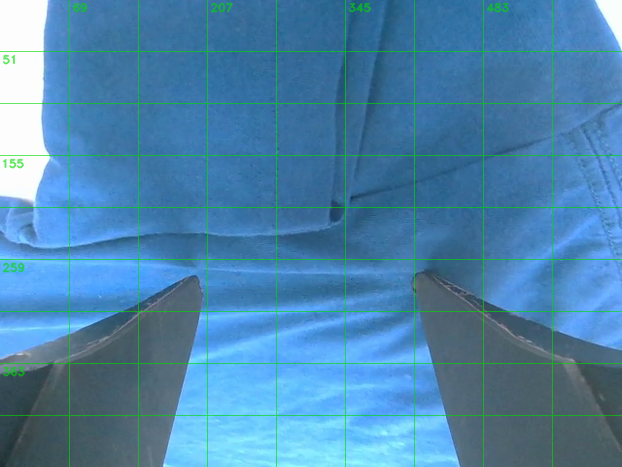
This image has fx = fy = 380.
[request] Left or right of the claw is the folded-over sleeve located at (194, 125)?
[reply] left
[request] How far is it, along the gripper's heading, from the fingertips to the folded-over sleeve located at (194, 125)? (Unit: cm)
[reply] 2
